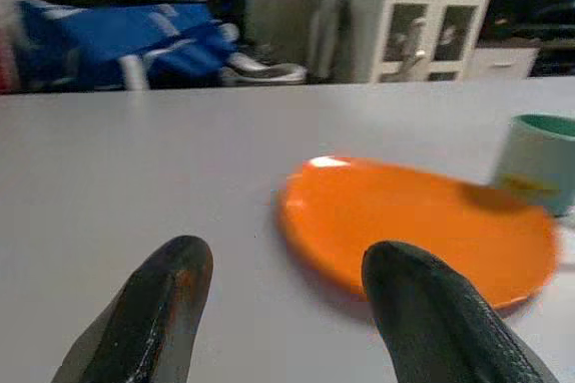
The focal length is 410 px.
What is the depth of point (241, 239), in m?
0.326
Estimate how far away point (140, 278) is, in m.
0.077
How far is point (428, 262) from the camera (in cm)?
8.4
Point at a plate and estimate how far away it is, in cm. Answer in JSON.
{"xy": [465, 216], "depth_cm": 36.9}
